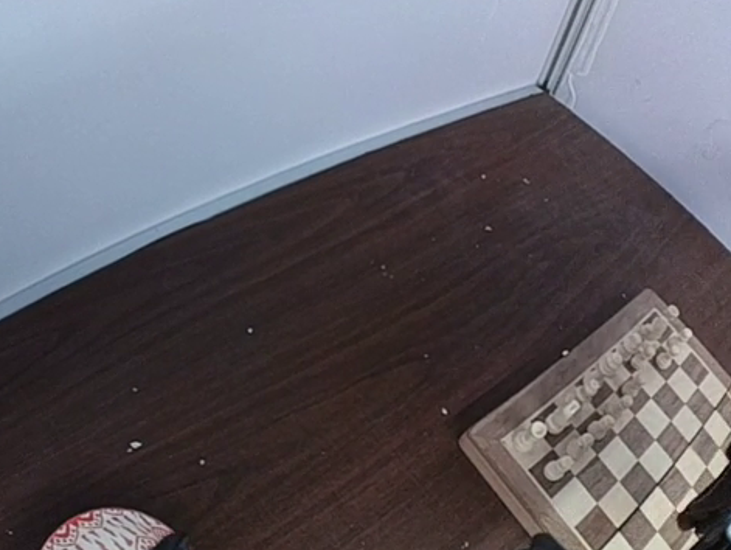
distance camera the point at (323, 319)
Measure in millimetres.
462 mm.

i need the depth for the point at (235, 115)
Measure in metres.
0.479 m.

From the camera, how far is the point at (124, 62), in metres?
0.362 m.

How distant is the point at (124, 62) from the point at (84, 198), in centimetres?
13.2 cm.

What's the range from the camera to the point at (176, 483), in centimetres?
35.2 cm.

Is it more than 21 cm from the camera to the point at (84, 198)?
Yes.

